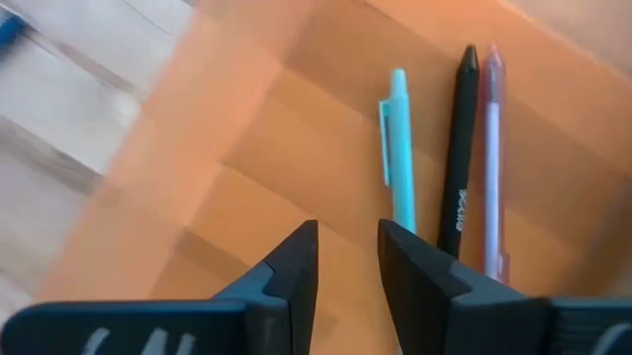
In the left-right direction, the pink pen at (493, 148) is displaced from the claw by 6.6 centimeters to the right.
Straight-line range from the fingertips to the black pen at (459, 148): 6.8 centimeters.
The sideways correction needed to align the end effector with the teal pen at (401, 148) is 2.4 centimeters to the right.
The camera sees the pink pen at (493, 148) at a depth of 14.3 centimeters.
